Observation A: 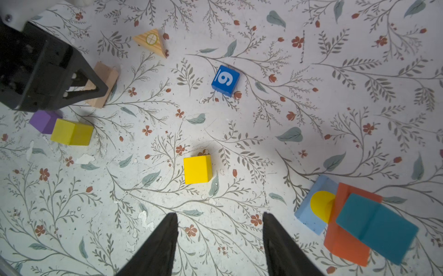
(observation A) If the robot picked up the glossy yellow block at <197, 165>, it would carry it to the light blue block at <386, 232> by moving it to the right in the frame.
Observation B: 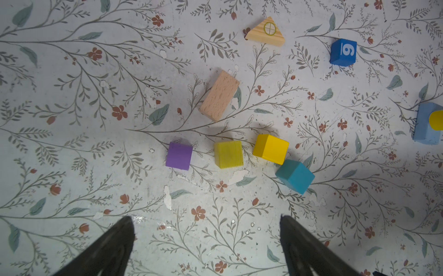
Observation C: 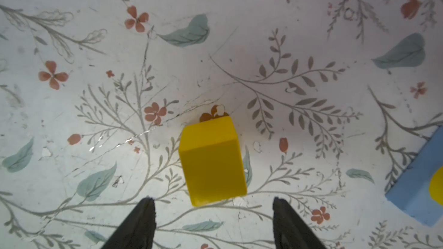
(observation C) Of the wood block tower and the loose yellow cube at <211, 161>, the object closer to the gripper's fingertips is the loose yellow cube.
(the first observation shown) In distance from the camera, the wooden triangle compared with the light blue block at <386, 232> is farther.
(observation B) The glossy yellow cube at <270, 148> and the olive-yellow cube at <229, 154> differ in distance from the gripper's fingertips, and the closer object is the olive-yellow cube.
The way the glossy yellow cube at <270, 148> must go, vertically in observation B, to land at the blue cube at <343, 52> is up.
